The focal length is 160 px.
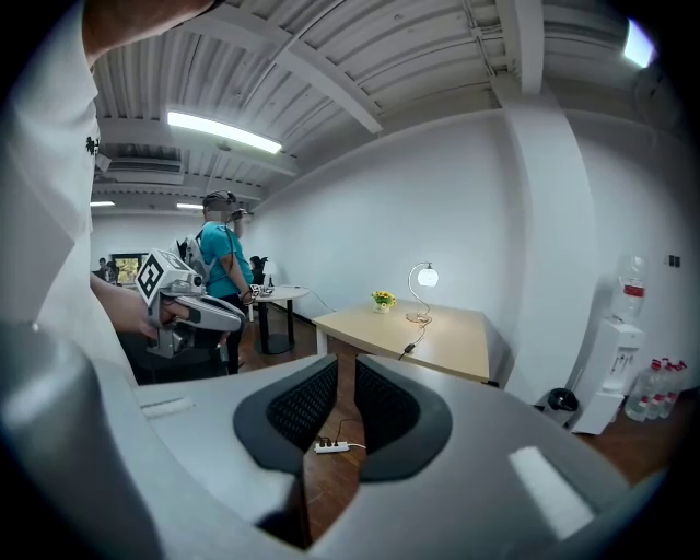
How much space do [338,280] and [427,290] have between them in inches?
42.31

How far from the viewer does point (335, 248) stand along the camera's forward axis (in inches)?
82.01

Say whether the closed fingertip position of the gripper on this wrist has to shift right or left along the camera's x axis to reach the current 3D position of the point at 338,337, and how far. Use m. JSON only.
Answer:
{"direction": "left", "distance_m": 0.058}

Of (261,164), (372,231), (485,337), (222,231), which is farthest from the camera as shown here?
(261,164)

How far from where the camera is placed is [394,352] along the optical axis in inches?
26.11

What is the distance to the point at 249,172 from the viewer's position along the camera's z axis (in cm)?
260.2

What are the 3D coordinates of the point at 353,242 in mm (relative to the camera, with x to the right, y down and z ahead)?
(41, -382, 1900)

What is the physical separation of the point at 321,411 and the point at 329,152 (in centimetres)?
259.2

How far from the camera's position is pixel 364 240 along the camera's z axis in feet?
5.947

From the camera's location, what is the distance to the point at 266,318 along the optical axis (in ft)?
5.491

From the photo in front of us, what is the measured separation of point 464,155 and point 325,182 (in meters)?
1.730

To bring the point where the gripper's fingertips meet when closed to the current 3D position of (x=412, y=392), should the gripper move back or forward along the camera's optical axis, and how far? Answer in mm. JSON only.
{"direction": "back", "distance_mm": 42}

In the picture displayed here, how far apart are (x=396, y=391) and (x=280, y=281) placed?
3.211 m

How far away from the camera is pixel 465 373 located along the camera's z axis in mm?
476

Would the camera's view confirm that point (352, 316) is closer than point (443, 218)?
Yes

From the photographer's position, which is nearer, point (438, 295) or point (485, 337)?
point (485, 337)

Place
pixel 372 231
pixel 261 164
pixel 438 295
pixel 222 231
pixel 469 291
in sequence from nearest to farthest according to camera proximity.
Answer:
1. pixel 222 231
2. pixel 469 291
3. pixel 438 295
4. pixel 372 231
5. pixel 261 164

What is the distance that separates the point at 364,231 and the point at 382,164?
0.779 m

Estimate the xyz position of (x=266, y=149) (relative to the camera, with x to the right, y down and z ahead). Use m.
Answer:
(-0.892, -1.335, 1.388)

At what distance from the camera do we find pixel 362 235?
71.89 inches

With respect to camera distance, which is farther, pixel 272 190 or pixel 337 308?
pixel 272 190

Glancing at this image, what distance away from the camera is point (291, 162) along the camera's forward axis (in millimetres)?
2333

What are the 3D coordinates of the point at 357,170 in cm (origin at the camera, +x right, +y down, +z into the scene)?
(8.2, -127.5, 180.7)

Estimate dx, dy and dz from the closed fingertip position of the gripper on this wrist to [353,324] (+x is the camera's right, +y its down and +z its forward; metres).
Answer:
(0.028, 0.248, 0.871)

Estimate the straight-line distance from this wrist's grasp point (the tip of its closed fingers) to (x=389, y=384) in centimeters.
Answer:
4.2

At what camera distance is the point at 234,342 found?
1.056m

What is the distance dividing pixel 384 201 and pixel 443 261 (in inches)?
33.67
